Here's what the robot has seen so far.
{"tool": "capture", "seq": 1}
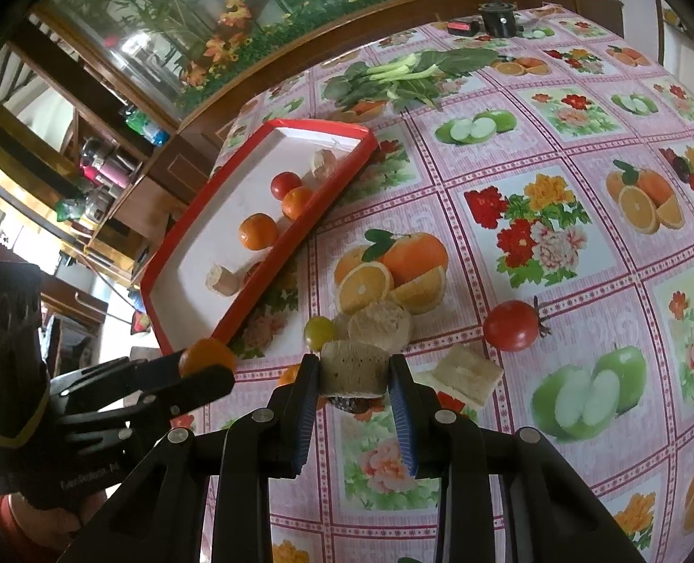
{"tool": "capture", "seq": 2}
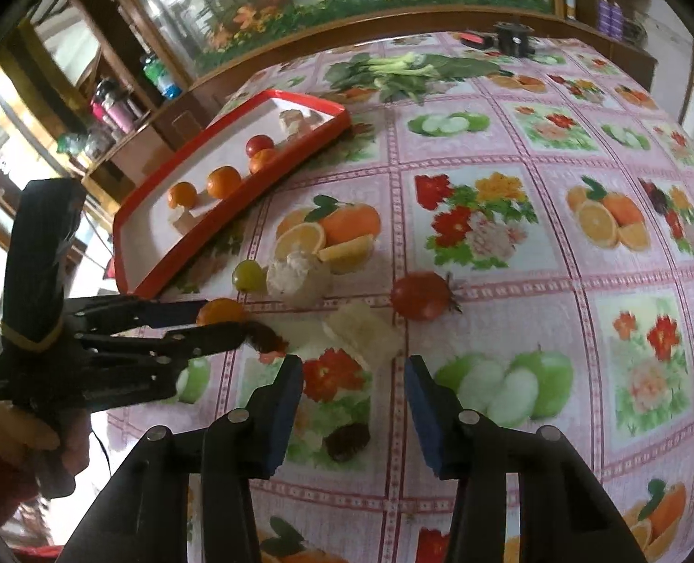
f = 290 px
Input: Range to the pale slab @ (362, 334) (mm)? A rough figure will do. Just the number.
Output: 141
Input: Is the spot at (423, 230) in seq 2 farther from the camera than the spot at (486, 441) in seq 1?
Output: Yes.
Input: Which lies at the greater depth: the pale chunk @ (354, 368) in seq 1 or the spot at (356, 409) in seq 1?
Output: spot at (356, 409) in seq 1
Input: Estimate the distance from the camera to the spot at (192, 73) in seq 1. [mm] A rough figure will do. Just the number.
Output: 863
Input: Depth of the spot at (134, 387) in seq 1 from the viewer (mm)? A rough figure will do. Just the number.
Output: 135
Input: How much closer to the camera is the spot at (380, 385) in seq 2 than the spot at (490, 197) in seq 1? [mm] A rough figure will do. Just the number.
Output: 40
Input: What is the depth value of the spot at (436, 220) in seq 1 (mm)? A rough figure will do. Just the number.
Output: 205
